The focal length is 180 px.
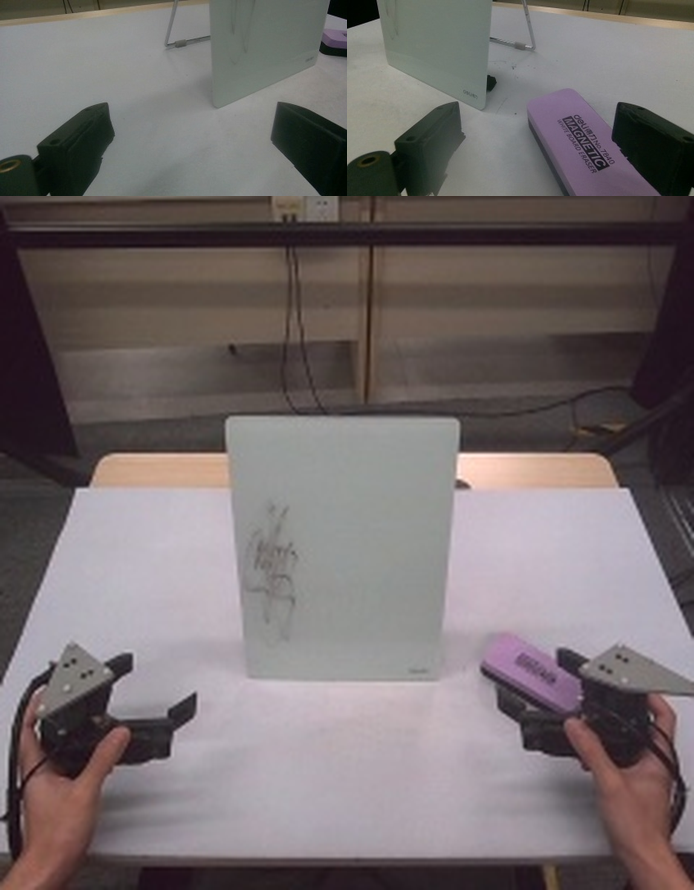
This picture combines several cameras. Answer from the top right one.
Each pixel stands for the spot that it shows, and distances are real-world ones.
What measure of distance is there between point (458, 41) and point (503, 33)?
0.175 meters

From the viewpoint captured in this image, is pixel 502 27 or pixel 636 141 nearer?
pixel 636 141

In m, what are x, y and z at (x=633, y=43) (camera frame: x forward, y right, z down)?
(0.278, 0.177, -0.085)

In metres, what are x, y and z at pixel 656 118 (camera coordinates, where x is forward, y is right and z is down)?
(0.075, 0.058, 0.009)

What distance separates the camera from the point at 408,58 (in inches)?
9.77

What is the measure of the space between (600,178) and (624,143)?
0.113ft

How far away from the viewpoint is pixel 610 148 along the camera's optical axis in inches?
4.77

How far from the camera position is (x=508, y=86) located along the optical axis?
0.223m

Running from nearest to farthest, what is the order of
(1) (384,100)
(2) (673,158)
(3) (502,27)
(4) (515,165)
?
(2) (673,158), (4) (515,165), (1) (384,100), (3) (502,27)

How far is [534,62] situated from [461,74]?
0.110 m

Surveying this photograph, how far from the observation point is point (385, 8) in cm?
24.4

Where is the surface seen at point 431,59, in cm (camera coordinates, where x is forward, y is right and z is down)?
(21.8, -10.9, -4.7)

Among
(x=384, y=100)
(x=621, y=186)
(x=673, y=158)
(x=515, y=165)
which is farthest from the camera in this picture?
(x=384, y=100)

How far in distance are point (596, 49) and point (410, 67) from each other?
0.277 m

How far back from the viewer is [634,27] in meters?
0.319

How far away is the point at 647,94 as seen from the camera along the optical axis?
0.196 m

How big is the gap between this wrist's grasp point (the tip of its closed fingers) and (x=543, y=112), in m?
0.040

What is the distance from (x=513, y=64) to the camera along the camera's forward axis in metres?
0.262

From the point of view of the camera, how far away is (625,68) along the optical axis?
234 millimetres

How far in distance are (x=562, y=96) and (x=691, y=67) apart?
194mm

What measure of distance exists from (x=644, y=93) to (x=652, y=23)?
27.8cm

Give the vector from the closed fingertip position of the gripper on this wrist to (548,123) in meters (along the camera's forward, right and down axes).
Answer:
(0.029, 0.014, 0.014)

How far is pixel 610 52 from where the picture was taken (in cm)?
26.4

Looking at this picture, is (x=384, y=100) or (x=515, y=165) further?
(x=384, y=100)

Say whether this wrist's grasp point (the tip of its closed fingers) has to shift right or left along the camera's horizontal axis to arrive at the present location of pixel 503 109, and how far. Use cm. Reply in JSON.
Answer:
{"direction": "left", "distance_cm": 2.7}

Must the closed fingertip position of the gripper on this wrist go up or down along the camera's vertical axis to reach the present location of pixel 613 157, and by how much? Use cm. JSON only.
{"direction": "down", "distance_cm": 3.3}

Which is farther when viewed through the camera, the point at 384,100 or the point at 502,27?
the point at 502,27
